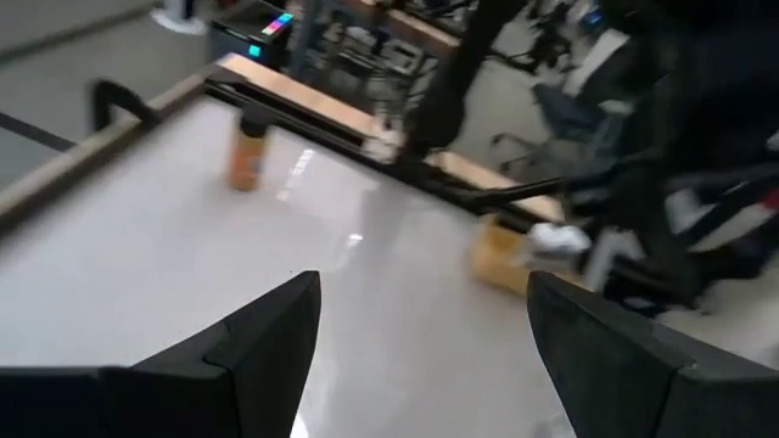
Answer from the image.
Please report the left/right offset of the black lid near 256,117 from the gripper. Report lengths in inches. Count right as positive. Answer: -7.1
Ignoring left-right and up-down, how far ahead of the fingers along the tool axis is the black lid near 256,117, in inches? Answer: 15.9
